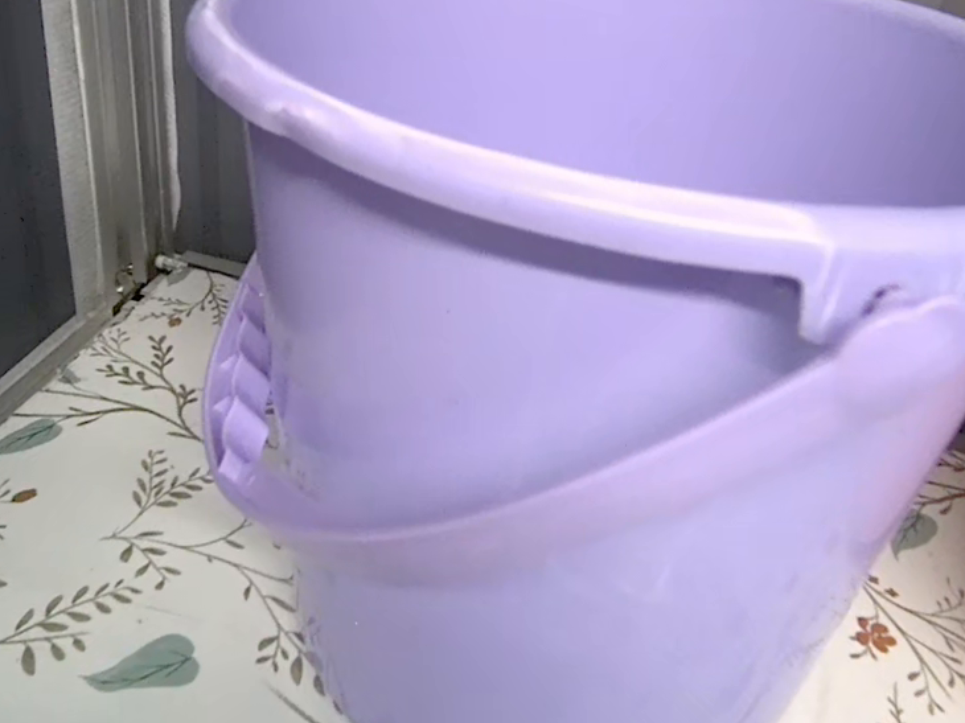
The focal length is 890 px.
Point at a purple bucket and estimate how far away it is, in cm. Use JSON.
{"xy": [670, 217], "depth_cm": 12.1}
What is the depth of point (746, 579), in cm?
16.6
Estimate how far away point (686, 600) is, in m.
0.168
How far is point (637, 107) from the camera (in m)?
0.296
